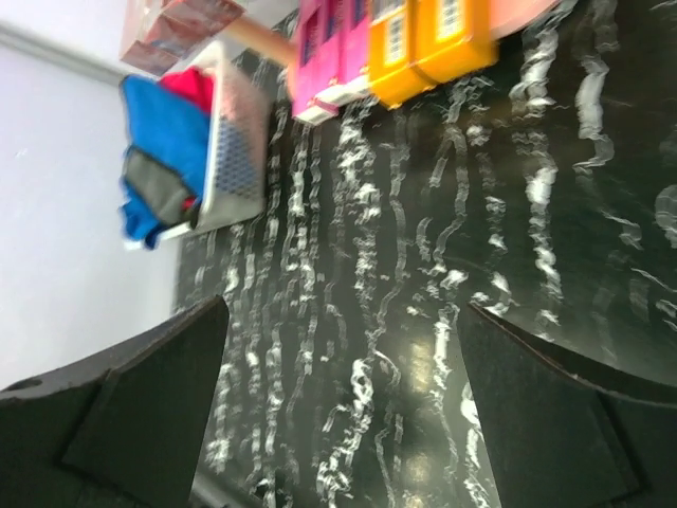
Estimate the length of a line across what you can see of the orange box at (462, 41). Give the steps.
Actual span ≈ 6.3 cm
Opposite edges: (415, 41), (494, 41)
Span in pixels = 494 − 415 = 79 px
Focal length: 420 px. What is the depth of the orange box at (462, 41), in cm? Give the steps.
Depth = focal length × actual span ÷ span in pixels = 420 × 6.3 ÷ 79 = 33.5 cm
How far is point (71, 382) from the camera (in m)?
0.076
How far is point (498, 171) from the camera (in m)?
0.346
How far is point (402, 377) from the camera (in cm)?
39.2
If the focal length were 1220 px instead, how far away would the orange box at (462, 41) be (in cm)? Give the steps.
Depth = focal length × actual span ÷ span in pixels = 1220 × 6.3 ÷ 79 = 97.3 cm
